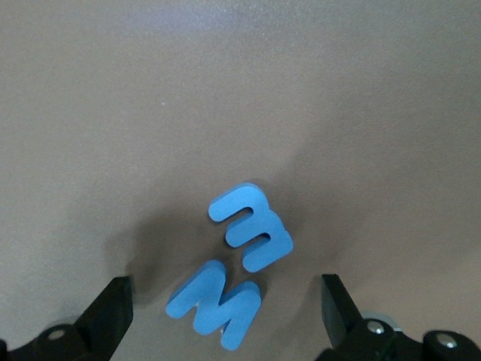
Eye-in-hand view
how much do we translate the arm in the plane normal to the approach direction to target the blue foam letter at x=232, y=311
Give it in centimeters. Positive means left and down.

-0.4, +0.5

